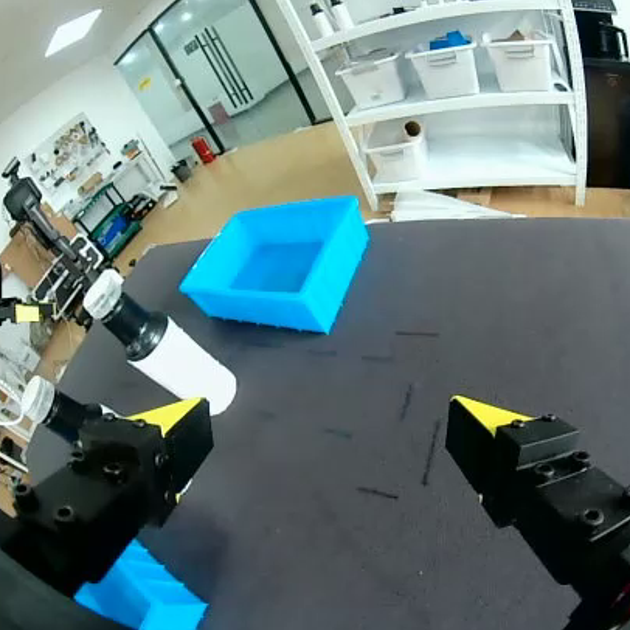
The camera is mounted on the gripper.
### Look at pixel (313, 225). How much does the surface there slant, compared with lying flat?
83°

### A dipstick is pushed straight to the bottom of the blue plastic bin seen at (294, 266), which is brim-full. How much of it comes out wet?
67 millimeters

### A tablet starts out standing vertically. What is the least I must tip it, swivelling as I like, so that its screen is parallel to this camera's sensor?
44°

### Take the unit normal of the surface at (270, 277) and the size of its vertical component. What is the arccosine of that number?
2°

